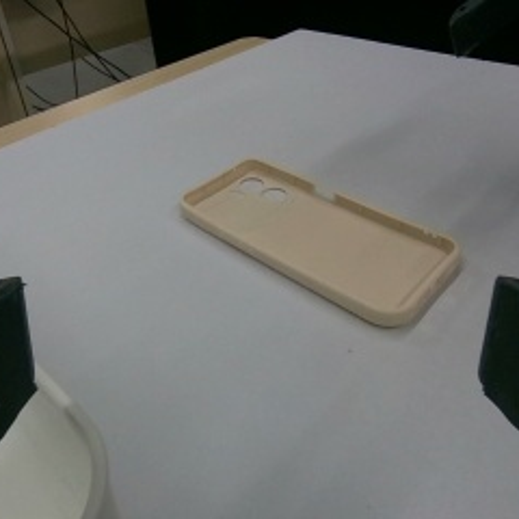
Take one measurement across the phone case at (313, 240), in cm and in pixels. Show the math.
True span ≈ 17.5 cm
Edge pixels: (191, 190), (439, 292)
Span in the image = √((439 - 191)² + (292 - 190)²) = 268 px
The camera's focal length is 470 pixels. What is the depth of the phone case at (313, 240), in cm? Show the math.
Depth = focal length · true span / span in the image = 470 · 17.5 / 268 = 30.7 cm
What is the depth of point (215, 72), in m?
0.549
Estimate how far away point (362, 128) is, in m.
0.418
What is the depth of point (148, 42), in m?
1.926
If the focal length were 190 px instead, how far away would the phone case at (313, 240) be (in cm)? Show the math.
Depth = focal length · true span / span in the image = 190 · 17.5 / 268 = 12.4 cm
